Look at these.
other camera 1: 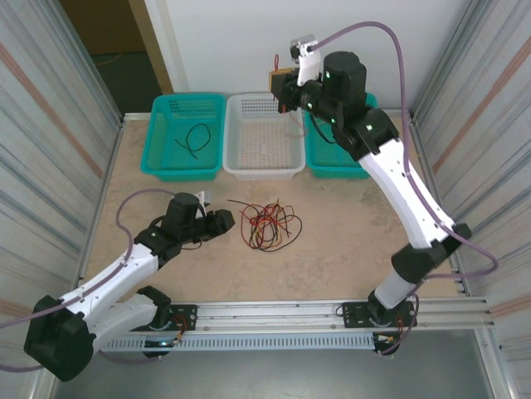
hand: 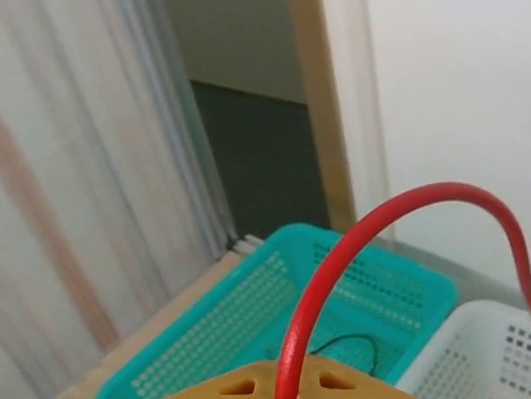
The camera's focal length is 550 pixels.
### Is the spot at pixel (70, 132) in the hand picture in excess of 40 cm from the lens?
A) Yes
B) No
A

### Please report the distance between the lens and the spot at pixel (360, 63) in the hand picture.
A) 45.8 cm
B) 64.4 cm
B

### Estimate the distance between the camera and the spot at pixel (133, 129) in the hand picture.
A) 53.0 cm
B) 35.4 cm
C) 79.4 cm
C

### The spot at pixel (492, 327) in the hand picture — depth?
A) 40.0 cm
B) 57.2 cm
B

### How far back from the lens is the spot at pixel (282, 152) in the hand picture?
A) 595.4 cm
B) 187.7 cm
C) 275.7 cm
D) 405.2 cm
C

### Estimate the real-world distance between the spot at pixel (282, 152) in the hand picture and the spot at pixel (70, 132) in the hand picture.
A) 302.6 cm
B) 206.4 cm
B

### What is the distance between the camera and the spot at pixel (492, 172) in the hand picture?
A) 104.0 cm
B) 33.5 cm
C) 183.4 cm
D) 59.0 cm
D

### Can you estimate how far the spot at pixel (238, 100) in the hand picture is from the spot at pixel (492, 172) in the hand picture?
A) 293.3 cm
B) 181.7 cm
A

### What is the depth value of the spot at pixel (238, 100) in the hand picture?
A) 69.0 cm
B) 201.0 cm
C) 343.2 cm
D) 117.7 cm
C

